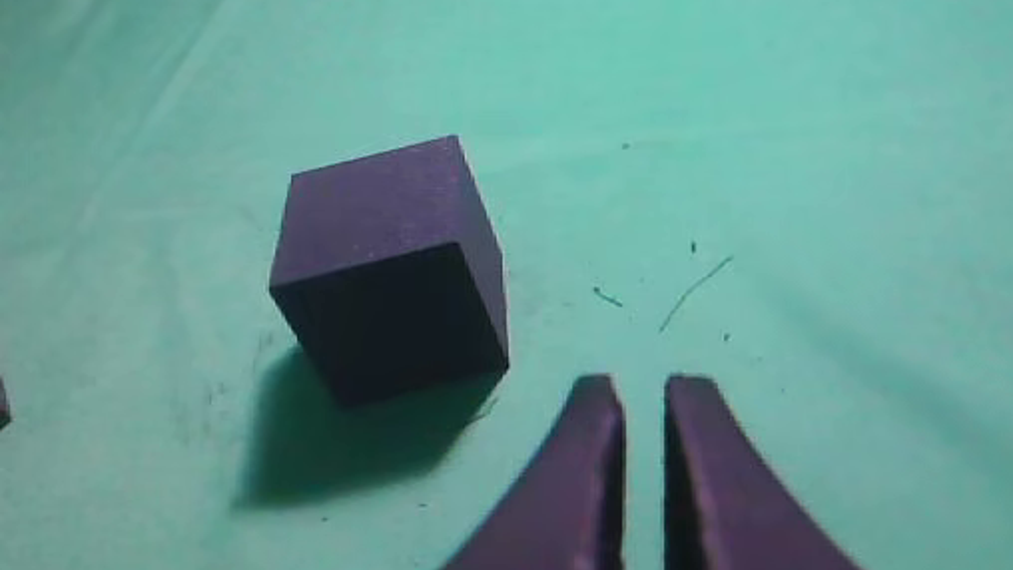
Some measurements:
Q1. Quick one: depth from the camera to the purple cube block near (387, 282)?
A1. ~28.3 centimeters

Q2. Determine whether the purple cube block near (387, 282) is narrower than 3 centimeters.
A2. Nope

